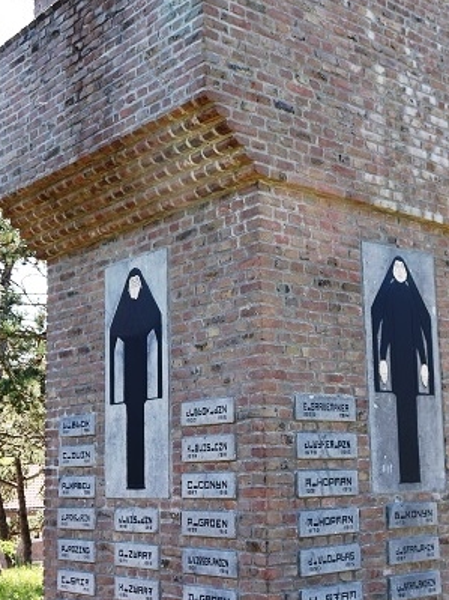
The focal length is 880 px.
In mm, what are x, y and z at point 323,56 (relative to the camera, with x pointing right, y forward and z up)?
(750, 6672, 1839)

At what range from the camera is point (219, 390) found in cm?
613

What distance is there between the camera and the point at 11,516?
44883 mm

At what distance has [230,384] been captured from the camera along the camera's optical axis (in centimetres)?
605

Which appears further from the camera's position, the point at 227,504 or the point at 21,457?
the point at 21,457

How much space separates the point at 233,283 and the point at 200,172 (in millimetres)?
865

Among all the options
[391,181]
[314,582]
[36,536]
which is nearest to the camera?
[314,582]

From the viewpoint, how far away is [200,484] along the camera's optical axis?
20.2 feet

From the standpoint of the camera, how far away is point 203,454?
6174mm

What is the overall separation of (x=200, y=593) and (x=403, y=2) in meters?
4.99

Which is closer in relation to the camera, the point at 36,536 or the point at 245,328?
the point at 245,328

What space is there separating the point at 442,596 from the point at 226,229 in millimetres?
3256

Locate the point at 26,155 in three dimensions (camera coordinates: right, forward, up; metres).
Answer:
(-1.73, 7.85, 1.26)

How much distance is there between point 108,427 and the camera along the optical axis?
7142mm

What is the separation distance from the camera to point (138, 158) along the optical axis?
6776 millimetres

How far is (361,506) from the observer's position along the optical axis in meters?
6.26

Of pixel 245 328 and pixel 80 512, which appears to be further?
pixel 80 512

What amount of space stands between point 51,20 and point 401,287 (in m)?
3.86

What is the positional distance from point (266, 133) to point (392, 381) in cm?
210

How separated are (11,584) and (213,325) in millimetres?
12046

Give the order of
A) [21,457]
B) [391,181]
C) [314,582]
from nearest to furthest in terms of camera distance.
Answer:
[314,582]
[391,181]
[21,457]

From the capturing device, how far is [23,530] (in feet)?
97.3

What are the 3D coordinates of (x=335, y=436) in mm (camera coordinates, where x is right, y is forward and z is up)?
(780, 6171, -959)
